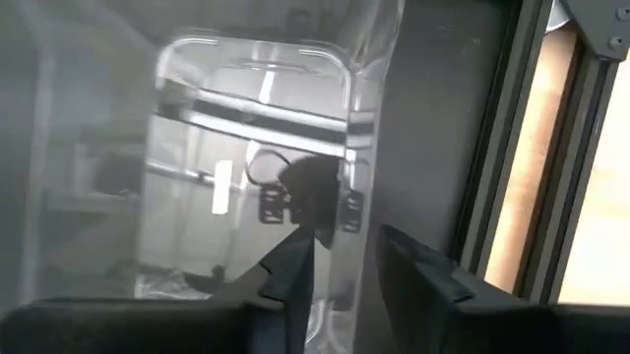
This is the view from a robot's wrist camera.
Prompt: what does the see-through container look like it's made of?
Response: it looks like it's made of clear plastic.

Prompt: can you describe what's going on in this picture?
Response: a black two-fingered gripper is reaching in from the bottom of the view, over a clear container with shiny, reflective surfaces. there's a dark grey surface beside it, and dark frame rails with a light wood-coloured surface showing on the right. the picture is a bit blurry.

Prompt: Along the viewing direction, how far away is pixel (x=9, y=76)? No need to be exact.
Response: 239 mm, roughly.

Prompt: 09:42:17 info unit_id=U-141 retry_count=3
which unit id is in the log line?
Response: it's U-141

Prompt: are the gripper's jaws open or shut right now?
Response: the gripper is open, with a gap between its two black fingers.

